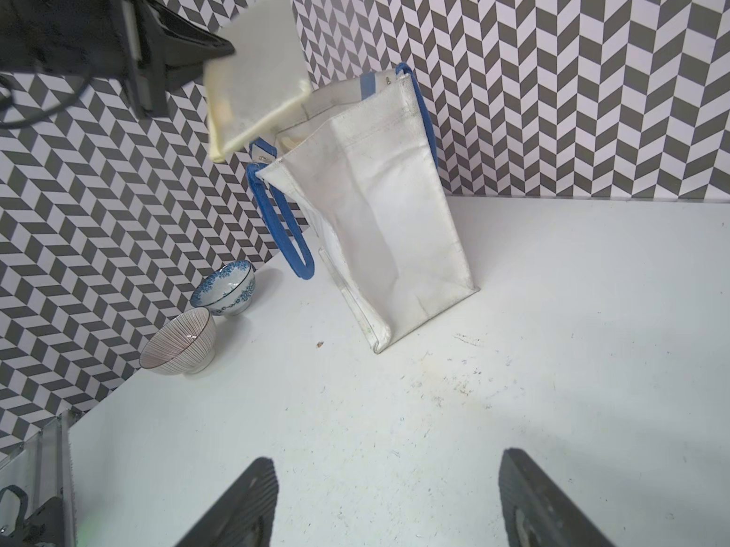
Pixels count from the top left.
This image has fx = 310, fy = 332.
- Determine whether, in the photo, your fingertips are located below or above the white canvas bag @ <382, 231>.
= below
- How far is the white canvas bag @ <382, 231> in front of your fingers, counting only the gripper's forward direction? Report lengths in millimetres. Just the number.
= 257
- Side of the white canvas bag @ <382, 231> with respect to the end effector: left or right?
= right
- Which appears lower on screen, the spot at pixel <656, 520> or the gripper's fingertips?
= the spot at pixel <656, 520>
